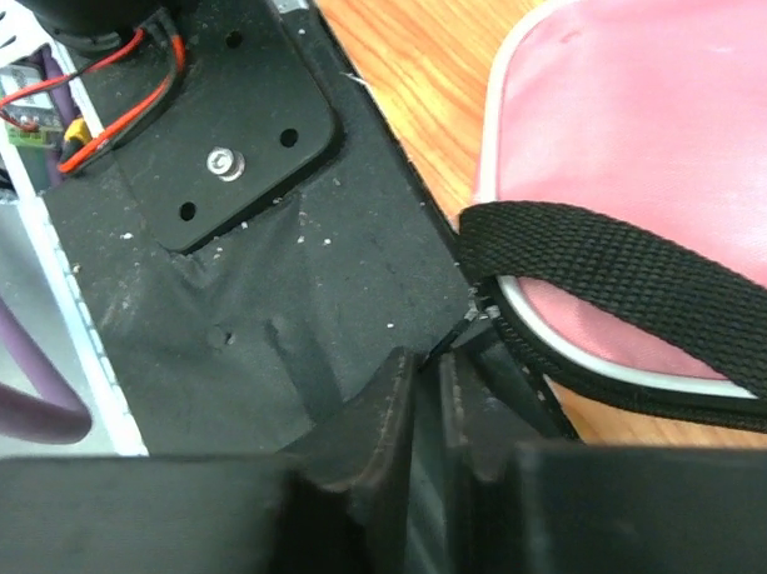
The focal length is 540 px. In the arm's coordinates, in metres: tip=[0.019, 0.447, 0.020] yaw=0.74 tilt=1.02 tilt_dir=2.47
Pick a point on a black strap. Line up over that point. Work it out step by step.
Black strap: at (666, 290)
Where the gripper would land: (409, 362)
Gap right in the image: about 0.065 m
Gap up in the image: about 0.015 m
Image right, in the arm's axes = (cos(yaw), sin(yaw)) = (cos(0.74), sin(0.74)) = (0.738, 0.674)
Image up, in the arm's axes = (-sin(yaw), cos(yaw)) = (-0.674, 0.738)
Move = gap right * image right + gap up * image up = 0.065 * (0.738, 0.674) + 0.015 * (-0.674, 0.738) = (0.038, 0.055) m
Goal = tip + move = (0.019, 0.447) + (0.038, 0.055) = (0.057, 0.502) m
Length of the move = sqrt(0.038^2 + 0.055^2) = 0.067 m
Lined up before the move (within 0.02 m)? 0.067 >= 0.02, so no
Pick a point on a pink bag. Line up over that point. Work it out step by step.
Pink bag: at (726, 134)
Where the gripper would land: (409, 362)
Gap right in the image: about 0.084 m
Gap up in the image: about 0.056 m
Image right, in the arm's axes = (cos(yaw), sin(yaw)) = (cos(0.74), sin(0.74)) = (0.738, 0.674)
Image up, in the arm's axes = (-sin(yaw), cos(yaw)) = (-0.674, 0.738)
Move = gap right * image right + gap up * image up = 0.084 * (0.738, 0.674) + 0.056 * (-0.674, 0.738) = (0.024, 0.098) m
Goal = tip + move = (0.019, 0.447) + (0.024, 0.098) = (0.043, 0.545) m
Length of the move = sqrt(0.024^2 + 0.098^2) = 0.101 m
Lined up before the move (within 0.02 m)? 0.101 >= 0.02, so no
